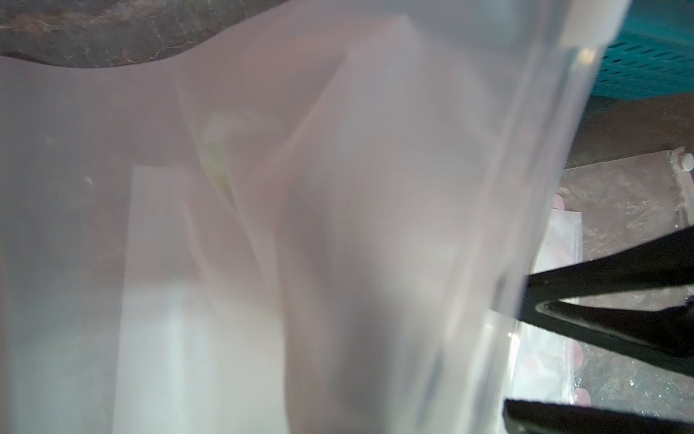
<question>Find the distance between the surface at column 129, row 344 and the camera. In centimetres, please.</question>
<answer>14.8 centimetres</answer>
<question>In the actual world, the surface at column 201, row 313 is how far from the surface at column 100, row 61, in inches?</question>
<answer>6.2 inches</answer>
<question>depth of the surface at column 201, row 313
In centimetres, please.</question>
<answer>15.5 centimetres</answer>
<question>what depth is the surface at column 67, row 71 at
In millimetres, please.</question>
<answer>145 millimetres</answer>
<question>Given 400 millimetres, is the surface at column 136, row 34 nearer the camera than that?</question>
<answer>Yes</answer>
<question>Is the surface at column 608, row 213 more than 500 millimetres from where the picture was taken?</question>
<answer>No</answer>
